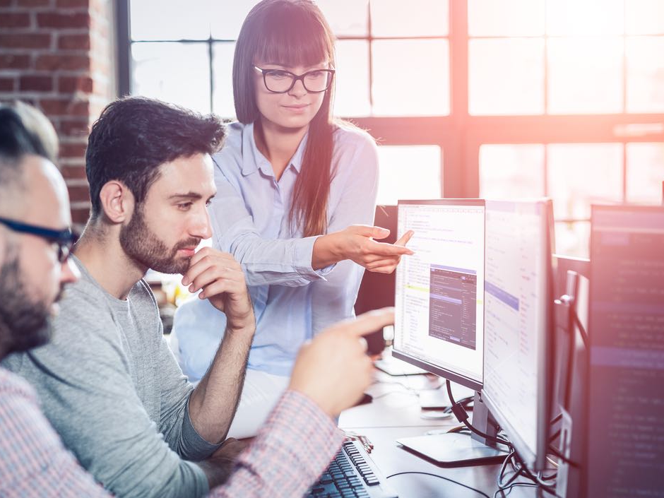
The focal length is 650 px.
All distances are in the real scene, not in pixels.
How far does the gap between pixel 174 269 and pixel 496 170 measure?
2229mm

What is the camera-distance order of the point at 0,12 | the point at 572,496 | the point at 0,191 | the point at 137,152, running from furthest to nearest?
the point at 0,12
the point at 137,152
the point at 572,496
the point at 0,191

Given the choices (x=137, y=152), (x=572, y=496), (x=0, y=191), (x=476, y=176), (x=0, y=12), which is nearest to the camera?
(x=0, y=191)

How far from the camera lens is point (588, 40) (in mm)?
3211

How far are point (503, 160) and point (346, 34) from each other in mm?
972

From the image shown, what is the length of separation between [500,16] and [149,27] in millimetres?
1675

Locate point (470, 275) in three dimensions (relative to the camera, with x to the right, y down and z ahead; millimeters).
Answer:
(276, 54, 1329)

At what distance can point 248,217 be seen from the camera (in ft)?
5.66

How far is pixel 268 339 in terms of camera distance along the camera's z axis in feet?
5.86

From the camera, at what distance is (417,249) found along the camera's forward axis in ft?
4.95

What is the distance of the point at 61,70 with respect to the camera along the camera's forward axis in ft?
8.18

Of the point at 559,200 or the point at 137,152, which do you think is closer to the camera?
the point at 137,152

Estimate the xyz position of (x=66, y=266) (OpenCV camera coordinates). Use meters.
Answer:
(-0.37, 0.02, 0.90)

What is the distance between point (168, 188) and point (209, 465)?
0.54m

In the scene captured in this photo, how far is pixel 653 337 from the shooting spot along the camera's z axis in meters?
0.89

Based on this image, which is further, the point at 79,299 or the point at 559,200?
the point at 559,200

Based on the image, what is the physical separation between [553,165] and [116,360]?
8.88 feet

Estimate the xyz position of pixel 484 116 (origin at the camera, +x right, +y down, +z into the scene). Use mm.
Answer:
(727, -633, 3161)

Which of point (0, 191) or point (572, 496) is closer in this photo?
point (0, 191)

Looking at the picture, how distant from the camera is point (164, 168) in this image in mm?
1290

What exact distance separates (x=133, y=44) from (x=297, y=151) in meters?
1.63

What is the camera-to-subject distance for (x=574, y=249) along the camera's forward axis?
131 inches

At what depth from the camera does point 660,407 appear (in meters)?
0.90
